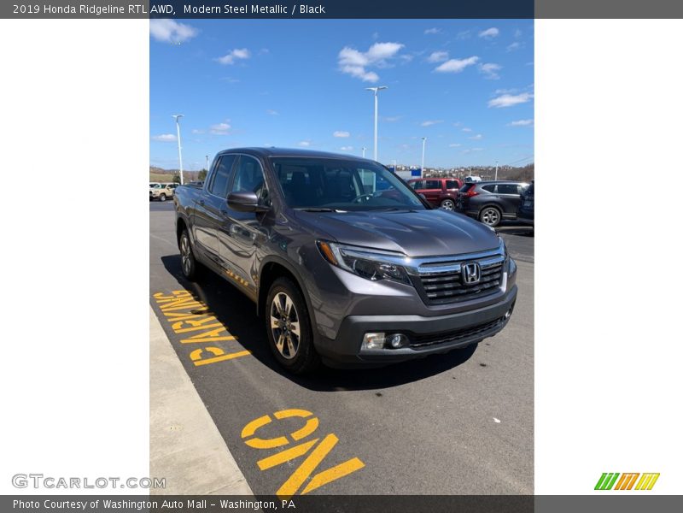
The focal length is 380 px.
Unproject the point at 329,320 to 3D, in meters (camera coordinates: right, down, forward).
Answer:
(-0.08, 0.41, 2.47)

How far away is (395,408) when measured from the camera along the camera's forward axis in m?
2.62

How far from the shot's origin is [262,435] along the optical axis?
7.61 feet

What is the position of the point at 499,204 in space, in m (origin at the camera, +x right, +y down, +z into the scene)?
(5.81, -1.90, 14.00)

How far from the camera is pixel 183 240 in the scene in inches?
227

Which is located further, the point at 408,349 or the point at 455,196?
the point at 455,196

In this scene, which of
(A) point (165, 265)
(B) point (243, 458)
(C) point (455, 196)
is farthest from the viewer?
(C) point (455, 196)

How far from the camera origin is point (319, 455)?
85.0 inches

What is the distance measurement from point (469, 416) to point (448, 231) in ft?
4.21

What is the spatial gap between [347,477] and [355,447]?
24cm

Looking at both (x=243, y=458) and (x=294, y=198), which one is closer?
(x=243, y=458)

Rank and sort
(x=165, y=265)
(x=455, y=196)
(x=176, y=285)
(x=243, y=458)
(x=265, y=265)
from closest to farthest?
1. (x=243, y=458)
2. (x=265, y=265)
3. (x=176, y=285)
4. (x=165, y=265)
5. (x=455, y=196)

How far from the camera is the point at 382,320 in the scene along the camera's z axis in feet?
7.73

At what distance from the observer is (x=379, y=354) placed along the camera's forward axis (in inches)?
95.0

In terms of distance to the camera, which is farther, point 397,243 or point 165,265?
point 165,265

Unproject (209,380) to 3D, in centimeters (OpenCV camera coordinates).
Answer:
(-102, 96, 296)

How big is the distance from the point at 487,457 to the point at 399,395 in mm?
745

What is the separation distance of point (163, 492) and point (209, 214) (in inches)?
126

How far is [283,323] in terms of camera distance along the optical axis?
9.84ft

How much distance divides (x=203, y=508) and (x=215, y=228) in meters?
3.03

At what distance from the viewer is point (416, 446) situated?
2.25 metres

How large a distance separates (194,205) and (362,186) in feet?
8.32

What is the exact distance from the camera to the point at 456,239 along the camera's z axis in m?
2.71
